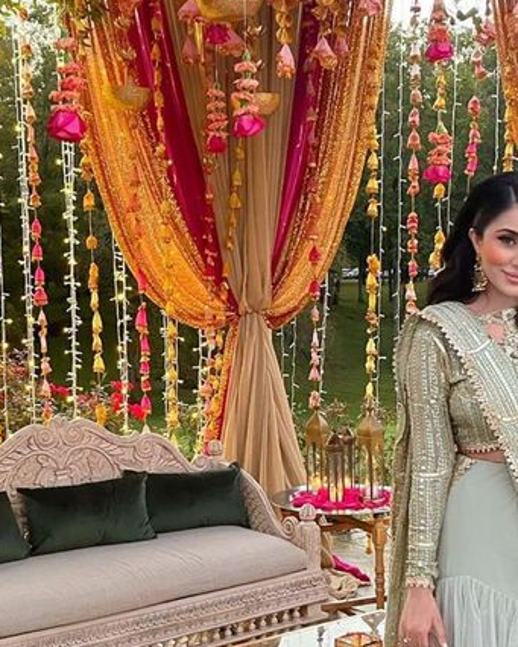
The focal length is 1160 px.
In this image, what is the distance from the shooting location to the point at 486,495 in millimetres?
2342

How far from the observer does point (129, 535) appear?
4.21 metres

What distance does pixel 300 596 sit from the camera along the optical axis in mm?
4292

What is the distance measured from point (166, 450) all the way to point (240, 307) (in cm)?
73

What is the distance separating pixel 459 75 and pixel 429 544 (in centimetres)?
519

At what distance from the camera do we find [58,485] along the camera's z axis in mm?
4278

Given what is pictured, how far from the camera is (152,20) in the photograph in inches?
182

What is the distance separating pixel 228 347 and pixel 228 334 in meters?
0.05

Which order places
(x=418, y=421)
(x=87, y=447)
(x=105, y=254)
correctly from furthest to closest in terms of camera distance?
(x=105, y=254)
(x=87, y=447)
(x=418, y=421)

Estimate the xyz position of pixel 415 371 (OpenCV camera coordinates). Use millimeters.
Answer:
(315, 98, 2364)

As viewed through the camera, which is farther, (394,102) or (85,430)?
(394,102)

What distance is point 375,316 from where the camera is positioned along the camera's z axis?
5797 mm

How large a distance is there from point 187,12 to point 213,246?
1434 millimetres

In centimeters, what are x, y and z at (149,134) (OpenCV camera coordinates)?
(-44, -76, 469)

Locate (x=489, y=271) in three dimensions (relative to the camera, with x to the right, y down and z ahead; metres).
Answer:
(0.47, -0.11, 2.40)

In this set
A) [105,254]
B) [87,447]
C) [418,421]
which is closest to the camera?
[418,421]

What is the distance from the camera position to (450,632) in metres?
2.36

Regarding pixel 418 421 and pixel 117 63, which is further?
pixel 117 63

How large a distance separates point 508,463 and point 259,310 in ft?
8.97

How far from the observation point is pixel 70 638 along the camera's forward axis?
367 centimetres

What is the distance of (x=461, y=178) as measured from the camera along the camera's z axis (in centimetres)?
768

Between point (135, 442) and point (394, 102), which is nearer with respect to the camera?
point (135, 442)

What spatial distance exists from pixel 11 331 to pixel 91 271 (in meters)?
2.28
